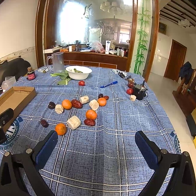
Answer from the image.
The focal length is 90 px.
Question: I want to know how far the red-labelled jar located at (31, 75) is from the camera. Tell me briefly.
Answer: Roughly 49.0 cm.

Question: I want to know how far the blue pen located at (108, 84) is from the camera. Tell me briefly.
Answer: Roughly 48.2 cm.

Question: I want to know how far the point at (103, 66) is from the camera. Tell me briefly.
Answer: Roughly 103.9 cm.

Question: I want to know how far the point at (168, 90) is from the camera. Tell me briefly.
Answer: Roughly 251.7 cm.

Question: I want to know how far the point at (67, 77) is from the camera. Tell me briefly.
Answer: Roughly 51.0 cm.

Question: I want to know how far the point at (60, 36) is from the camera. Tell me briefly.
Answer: Roughly 118.0 cm.

